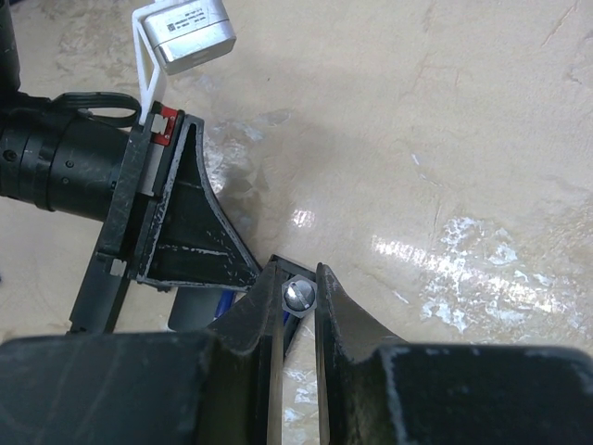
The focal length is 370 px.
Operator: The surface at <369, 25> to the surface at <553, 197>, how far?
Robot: 19.0 centimeters
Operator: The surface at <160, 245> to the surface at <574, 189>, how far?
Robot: 26.3 centimeters
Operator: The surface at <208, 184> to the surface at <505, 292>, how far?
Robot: 19.8 centimeters
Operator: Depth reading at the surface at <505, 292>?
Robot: It's 23.3 centimeters away.
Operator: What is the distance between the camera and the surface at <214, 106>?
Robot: It's about 31.3 centimeters away.
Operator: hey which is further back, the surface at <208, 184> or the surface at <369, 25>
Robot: The surface at <369, 25>.
